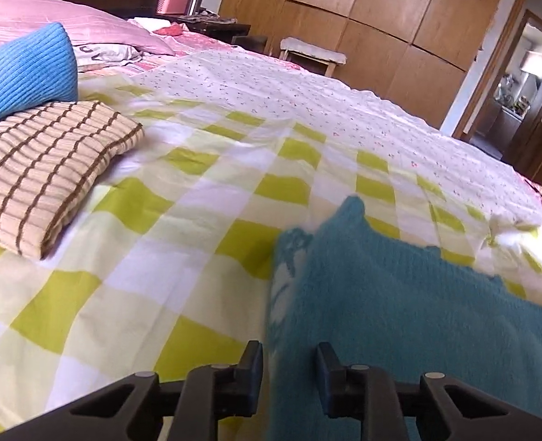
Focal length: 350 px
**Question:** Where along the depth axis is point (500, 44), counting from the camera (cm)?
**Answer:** 203.6

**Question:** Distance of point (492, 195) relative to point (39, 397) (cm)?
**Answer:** 83.5

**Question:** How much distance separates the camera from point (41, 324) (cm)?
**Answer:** 17.3

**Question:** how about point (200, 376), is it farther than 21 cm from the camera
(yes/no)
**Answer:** No

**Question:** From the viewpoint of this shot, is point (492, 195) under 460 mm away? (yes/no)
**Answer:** No

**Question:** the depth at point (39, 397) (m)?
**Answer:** 0.136

